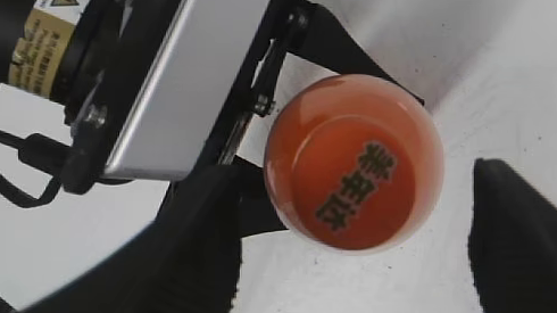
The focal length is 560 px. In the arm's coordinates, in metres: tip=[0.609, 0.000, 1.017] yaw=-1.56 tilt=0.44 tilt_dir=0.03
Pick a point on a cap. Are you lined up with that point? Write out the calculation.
Cap: pixel (355, 179)
Where the gripper would land: (356, 191)
Offset right in the picture ~ -0.001 m
Offset up in the picture ~ 0.003 m
Picture right, in the arm's axes = (cos(yaw), sin(yaw)) = (cos(-1.56), sin(-1.56)) = (0.011, -1.000)
Picture up, in the arm's axes = (-sin(yaw), cos(yaw)) = (1.000, 0.011)
Move = offset right * picture right + offset up * picture up = -0.001 * (0.011, -1.000) + 0.003 * (1.000, 0.011) = (0.003, 0.001) m
New position = tip + move = (0.609, 0.000) + (0.003, 0.001) = (0.612, 0.001) m
Length of the move = sqrt(0.003**2 + 0.001**2) = 0.003 m
Lined up (within 0.02 m)? 0.003 < 0.02, so yes
